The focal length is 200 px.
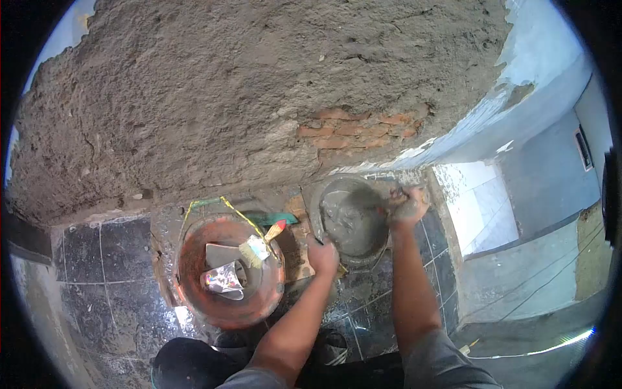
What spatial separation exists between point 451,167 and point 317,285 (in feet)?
4.531

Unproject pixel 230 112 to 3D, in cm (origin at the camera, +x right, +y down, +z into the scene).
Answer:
(-15.7, -16.2, 33.9)

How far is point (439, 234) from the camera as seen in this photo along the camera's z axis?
1022 millimetres

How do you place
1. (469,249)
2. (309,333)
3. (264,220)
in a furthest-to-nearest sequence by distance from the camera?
(469,249) → (264,220) → (309,333)

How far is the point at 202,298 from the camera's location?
435mm

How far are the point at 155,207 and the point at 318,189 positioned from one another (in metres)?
0.585

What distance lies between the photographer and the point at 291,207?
732mm

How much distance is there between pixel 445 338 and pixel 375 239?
42.6cm

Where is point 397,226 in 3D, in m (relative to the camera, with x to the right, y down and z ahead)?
(0.178, 0.063, 0.389)

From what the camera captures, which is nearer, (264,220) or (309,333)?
(309,333)

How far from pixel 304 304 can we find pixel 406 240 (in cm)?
24.6

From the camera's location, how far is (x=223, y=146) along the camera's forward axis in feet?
1.429

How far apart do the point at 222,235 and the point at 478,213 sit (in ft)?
5.774

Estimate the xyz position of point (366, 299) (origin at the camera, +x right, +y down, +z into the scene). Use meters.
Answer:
(0.218, 0.416, 0.714)

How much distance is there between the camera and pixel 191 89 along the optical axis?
246 mm

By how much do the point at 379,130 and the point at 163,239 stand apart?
2.679 feet

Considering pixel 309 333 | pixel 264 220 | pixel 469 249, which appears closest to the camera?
pixel 309 333

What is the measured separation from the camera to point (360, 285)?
726 mm

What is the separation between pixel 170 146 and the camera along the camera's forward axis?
34.5cm

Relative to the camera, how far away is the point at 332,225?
618mm

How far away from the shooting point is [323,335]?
58.9 cm
